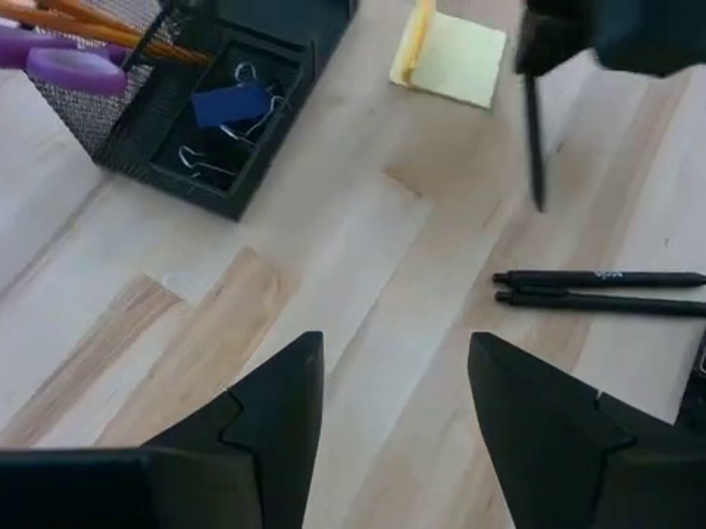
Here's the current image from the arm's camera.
How much further from the camera does the spot at pixel <621, 113> appear to be than the spot at pixel <34, 174>? Answer in a sentence.
From the camera, the spot at pixel <621, 113> is more distant than the spot at pixel <34, 174> by 5.5 cm.
What's the camera's distance to the spot at pixel <459, 488>? Answer in a sentence.
From where the picture was taken, the spot at pixel <459, 488> is about 26.1 cm away.
For the black pen at <537, 140> and the spot at pixel <389, 469>, which is farther from the camera? Answer in a sentence.
Between the spot at pixel <389, 469> and the black pen at <537, 140>, the one that lies farther from the camera is the black pen at <537, 140>.
How far from the camera would you say the spot at pixel <124, 473> is? Answer in a sentence.
The camera sees the spot at pixel <124, 473> at a depth of 3.5 cm.
